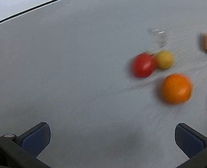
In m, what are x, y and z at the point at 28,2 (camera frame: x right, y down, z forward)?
(-0.158, -0.169, 0.353)

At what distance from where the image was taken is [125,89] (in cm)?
24.3

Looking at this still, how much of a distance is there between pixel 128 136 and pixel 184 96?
0.08 metres

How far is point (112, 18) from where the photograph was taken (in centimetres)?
30.2

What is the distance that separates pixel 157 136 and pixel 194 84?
8.9cm

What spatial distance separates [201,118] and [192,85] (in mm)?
47

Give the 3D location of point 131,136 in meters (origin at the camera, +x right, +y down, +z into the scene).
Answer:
(0.032, 0.061, 0.214)

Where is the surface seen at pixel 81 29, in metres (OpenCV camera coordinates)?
(-0.036, -0.088, 0.298)

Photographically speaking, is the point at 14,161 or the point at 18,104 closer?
the point at 14,161

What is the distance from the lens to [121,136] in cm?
21.6

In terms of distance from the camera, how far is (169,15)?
0.29 metres

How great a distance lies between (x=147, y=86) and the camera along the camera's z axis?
9.55 inches

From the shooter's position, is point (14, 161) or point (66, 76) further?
point (66, 76)

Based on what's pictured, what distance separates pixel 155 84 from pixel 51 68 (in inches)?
5.78

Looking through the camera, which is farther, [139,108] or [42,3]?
[42,3]

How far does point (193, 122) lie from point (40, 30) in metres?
0.28

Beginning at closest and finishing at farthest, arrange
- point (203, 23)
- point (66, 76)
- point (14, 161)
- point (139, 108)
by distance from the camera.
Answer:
point (14, 161)
point (139, 108)
point (66, 76)
point (203, 23)

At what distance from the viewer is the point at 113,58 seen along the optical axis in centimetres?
26.7

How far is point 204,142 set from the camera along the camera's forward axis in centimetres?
9.3

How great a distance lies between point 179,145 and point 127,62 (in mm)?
156

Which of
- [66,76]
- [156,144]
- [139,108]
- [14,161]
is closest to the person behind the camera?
[14,161]

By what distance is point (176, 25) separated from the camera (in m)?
0.28

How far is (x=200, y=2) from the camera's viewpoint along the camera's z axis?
30.3cm
